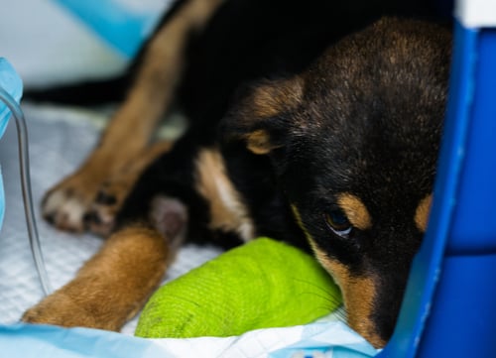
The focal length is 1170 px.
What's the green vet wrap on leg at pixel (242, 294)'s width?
3.8 centimetres

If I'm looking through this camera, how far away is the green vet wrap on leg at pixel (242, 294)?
54.3 centimetres

